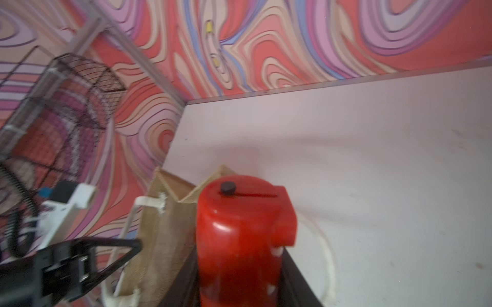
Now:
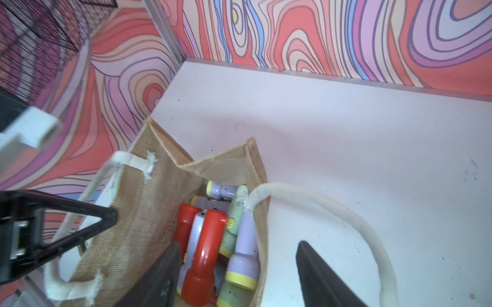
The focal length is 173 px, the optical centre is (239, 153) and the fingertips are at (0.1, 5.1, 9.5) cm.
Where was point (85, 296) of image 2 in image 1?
[130, 305]
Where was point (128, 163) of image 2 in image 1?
[145, 204]
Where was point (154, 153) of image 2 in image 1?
[164, 193]
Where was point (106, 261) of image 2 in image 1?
[140, 279]
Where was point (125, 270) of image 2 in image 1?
[156, 285]
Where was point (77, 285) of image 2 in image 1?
[123, 298]
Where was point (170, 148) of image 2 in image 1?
[174, 187]
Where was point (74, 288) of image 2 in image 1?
[122, 300]
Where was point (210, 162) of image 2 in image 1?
[199, 189]
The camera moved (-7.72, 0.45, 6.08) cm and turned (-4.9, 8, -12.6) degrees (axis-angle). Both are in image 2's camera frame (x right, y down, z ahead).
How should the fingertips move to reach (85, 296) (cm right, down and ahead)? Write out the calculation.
Match in image 1: (130, 305)
Lens distortion: small, but non-square pixels can throw off triangulation
Estimated depth: about 18.2 cm
Right of the camera: about -16.3 cm
Down from the camera: about 14.2 cm
Offset = (right, down, depth) - fingertips = (-16.3, 14.2, 18.2) - (0.1, 5.1, 9.5) = (-16.4, 9.1, 8.7) cm
Is that point where the fingertips would close? no
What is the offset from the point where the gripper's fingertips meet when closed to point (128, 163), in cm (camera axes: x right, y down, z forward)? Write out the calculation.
Match in image 1: (145, 204)
Lens distortion: small
With the camera's turn undone = (145, 204) rotated by (4.9, -8, 12.6) degrees = (105, 166)
Disparity in x = 105 - 128 = -23 px
Pixels from centre = 105 - 239 = -134 px
Depth = (focal length * move right - pixels from centre * move ahead) / disparity = (173 * (-7.72) - (-134) * 6.08) / (-23) = (-1335.56 - (-814.72)) / (-23) = -520.84 / (-23) = 22.6 cm
Right of the camera = (x - centre x) * depth / focal length = (128 - 239) * 22.6 / 173 = -14.5 cm
Down from the camera = (y - centre y) * depth / focal length = (163 - 153) * 22.6 / 173 = 1.3 cm
Offset = (right, down, depth) - fingertips = (-14.5, 1.3, 22.6) - (0.1, 5.1, 9.5) = (-14.6, -3.8, 13.1) cm
Is that point where the fingertips would close? no
